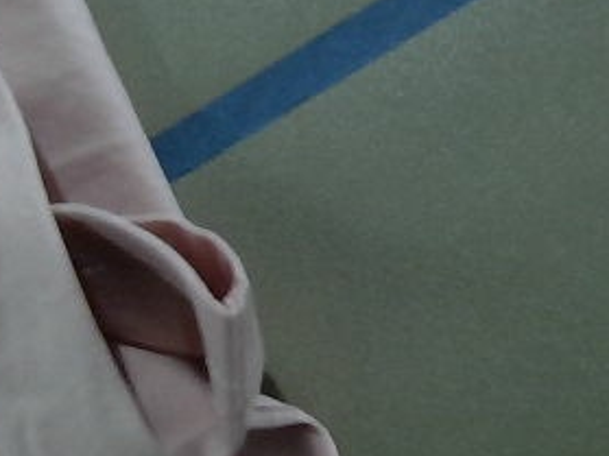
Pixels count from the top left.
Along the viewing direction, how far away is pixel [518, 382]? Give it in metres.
0.165 metres
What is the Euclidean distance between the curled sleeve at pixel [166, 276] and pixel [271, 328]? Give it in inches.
0.9 inches
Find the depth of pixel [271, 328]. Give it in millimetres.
177 millimetres
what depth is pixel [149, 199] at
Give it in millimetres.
181 millimetres
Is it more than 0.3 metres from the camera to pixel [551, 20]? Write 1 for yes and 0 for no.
0
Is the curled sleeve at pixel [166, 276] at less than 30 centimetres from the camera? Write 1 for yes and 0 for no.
1
